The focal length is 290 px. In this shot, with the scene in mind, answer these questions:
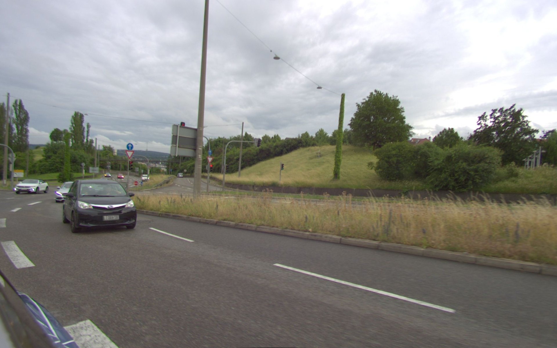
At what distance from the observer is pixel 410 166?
95.4 ft

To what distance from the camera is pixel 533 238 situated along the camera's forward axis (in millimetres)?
6233

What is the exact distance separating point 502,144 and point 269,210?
5510 cm

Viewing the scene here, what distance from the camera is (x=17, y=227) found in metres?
9.47

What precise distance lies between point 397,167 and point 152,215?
80.3 ft

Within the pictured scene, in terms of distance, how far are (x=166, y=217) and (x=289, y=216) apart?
5997 mm

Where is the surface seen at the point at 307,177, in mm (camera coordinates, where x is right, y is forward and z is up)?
(4697, 40539, -553)

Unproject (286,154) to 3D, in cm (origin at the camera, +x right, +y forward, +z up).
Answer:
(287, 6911, 429)

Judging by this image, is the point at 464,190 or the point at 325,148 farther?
the point at 325,148

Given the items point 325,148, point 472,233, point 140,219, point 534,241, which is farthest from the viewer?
point 325,148

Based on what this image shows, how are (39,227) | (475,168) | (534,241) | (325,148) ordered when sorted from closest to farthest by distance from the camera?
(534,241)
(39,227)
(475,168)
(325,148)

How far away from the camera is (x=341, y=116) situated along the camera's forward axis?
3441 centimetres

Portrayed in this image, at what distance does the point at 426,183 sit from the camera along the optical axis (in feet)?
93.8

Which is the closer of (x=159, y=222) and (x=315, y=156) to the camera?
(x=159, y=222)

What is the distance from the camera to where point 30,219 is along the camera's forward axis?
38.6 ft

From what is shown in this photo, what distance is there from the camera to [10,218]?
11.7 m

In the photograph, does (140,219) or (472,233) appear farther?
(140,219)

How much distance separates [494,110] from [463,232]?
5915 centimetres

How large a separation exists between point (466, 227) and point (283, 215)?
17.7 feet

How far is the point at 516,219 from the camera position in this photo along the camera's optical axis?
7.44 m

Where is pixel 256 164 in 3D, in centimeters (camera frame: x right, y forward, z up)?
(-436, 7130, 203)

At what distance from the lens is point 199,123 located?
15638mm

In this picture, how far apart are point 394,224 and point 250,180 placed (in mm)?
42118
